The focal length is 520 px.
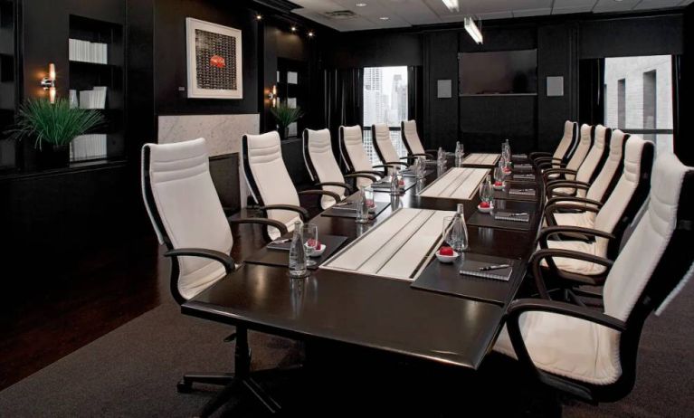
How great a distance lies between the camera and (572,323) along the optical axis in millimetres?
1860

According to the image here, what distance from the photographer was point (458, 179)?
4207mm

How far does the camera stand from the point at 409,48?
920cm

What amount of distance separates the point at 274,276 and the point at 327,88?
843 centimetres

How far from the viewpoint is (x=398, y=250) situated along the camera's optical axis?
2.05m

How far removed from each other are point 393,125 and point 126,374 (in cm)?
784

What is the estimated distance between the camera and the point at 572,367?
1.61m

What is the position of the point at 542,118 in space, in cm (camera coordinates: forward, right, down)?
(847, 320, -149)

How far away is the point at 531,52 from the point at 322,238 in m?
7.52

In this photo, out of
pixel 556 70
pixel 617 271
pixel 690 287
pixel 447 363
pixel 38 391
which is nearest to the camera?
pixel 447 363

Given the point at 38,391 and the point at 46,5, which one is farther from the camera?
the point at 46,5

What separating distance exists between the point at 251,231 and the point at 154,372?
3035mm

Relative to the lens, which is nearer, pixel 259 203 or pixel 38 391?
pixel 38 391

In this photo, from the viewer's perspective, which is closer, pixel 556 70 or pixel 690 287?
pixel 690 287

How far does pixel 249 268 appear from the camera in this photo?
1.84 m

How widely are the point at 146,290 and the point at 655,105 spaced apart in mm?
8950

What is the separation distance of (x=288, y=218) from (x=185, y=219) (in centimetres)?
128

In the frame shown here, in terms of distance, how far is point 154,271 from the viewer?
4.12m

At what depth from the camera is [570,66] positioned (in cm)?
825

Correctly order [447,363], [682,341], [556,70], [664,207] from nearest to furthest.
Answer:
1. [447,363]
2. [664,207]
3. [682,341]
4. [556,70]

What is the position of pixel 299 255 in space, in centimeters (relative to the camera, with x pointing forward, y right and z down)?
(175, -16, 16)

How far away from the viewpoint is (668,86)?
27.1 feet

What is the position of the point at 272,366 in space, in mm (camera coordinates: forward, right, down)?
(2584, -371, 789)
